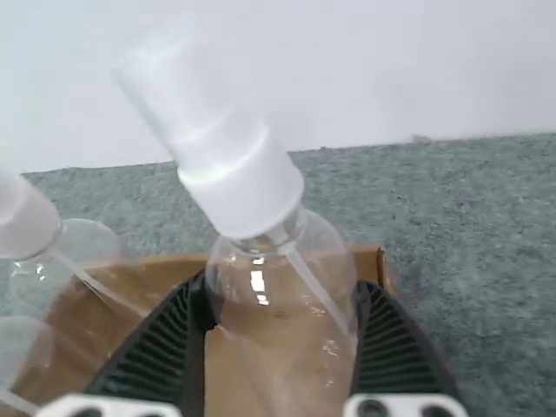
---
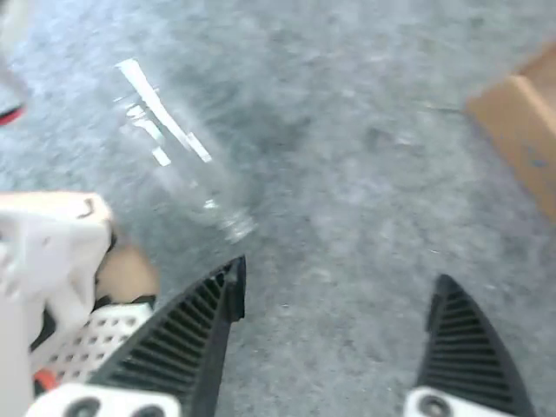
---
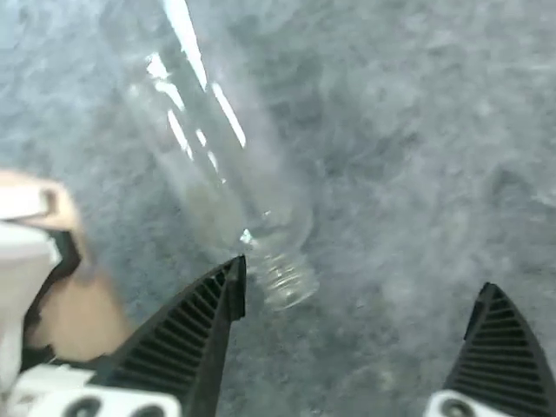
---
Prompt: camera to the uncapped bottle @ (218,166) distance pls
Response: 156 mm

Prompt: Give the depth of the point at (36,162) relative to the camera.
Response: 154 mm

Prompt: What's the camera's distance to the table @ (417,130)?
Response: 157 mm

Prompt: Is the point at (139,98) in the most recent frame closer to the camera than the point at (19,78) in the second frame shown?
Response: yes

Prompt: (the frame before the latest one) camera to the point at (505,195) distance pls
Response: 236 mm

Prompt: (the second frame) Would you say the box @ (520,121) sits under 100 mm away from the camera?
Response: no

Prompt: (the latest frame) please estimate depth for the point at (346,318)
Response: 155 mm

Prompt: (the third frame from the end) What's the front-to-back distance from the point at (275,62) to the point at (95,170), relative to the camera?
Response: 96 mm

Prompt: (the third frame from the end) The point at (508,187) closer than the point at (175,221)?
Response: yes

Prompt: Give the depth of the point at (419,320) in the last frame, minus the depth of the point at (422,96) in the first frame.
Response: -115 mm

